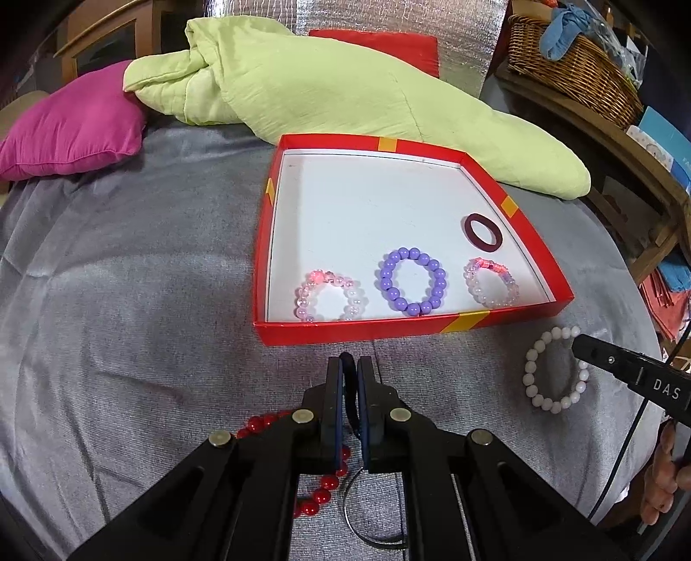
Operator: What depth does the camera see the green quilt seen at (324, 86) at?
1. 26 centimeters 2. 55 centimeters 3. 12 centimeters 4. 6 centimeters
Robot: 1. 26 centimeters
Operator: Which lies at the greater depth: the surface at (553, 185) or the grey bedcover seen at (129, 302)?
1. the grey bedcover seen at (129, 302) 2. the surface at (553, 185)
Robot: 2. the surface at (553, 185)
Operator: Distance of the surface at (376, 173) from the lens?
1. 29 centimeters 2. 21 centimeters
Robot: 1. 29 centimeters
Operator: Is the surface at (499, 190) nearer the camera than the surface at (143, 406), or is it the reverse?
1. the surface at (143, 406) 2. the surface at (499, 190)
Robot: 1. the surface at (143, 406)
